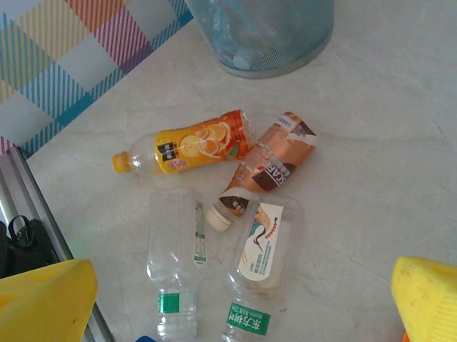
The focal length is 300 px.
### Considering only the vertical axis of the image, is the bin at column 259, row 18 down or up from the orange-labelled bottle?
Up.

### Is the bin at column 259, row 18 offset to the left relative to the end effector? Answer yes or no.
No.

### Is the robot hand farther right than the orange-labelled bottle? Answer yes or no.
Yes.

